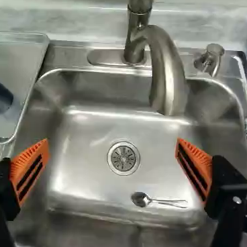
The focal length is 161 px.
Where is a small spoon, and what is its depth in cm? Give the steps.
Pixel: (158, 201)
Endpoints: (131, 199), (186, 201)
Size in pixels = √((186 − 131)² + (201 − 199)²) = 55 px
Physical size ≈ 16.7 cm
Distance from the camera = focal length × physical size ÷ size in pixels = 161 × 16.7 ÷ 55 = 48.9 cm
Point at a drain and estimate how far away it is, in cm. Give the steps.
Pixel: (124, 157)
Endpoints: (107, 158), (140, 158)
Size in pixels = 140 − 107 = 33 px
Physical size ≈ 11.3 cm
Distance from the camera = focal length × physical size ÷ size in pixels = 161 × 11.3 ÷ 33 = 55.1 cm
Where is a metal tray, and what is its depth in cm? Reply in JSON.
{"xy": [9, 60], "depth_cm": 47.4}
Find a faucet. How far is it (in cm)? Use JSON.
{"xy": [166, 72], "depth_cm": 20.5}
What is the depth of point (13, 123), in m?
0.392
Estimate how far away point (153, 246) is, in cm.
39.2
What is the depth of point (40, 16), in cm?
44.8
